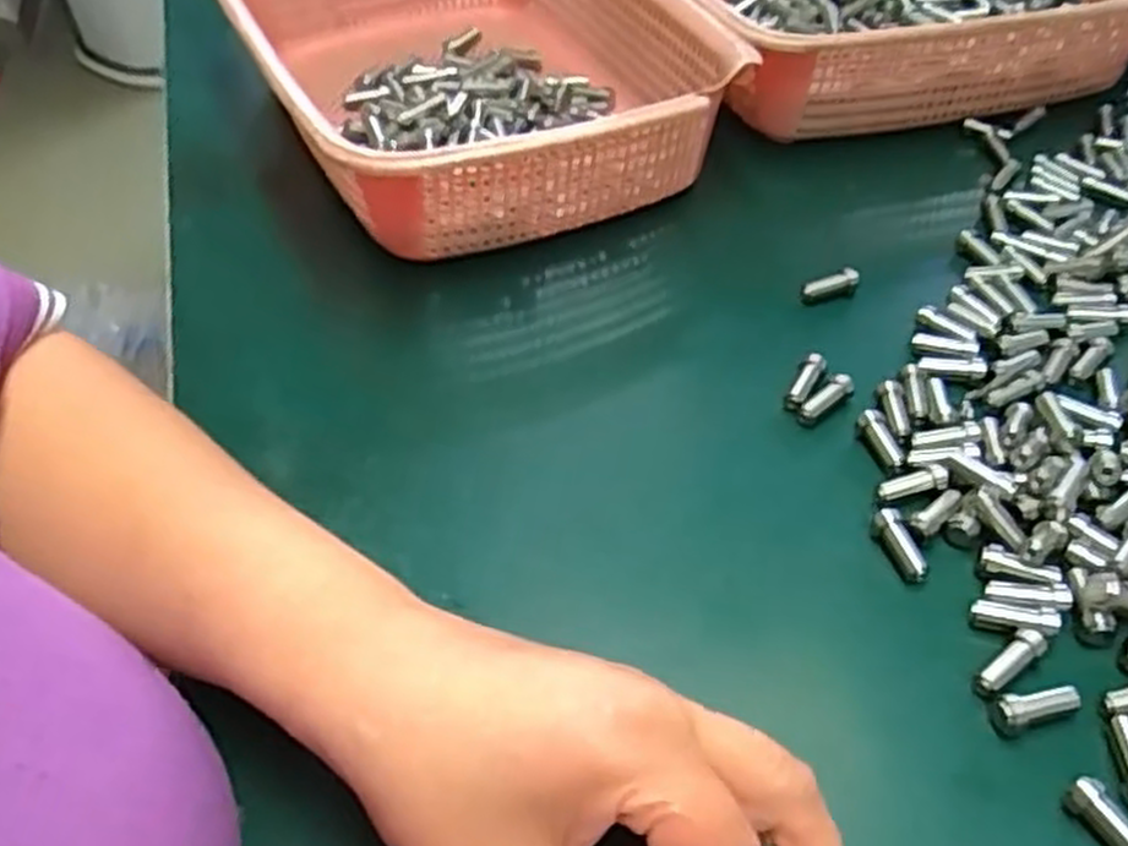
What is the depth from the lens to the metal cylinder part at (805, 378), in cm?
40.0
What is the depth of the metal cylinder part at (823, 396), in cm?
39.0
